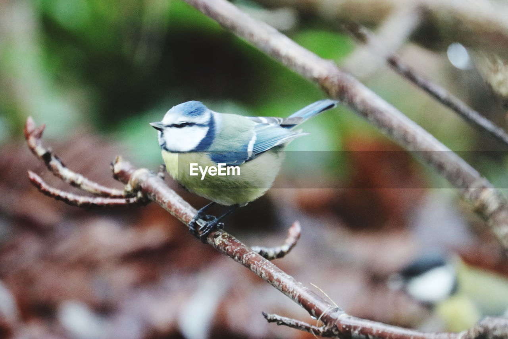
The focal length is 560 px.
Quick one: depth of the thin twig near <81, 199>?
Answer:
approximately 27.9 cm
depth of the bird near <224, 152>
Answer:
approximately 31.2 cm
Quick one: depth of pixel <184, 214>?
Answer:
approximately 27.8 cm
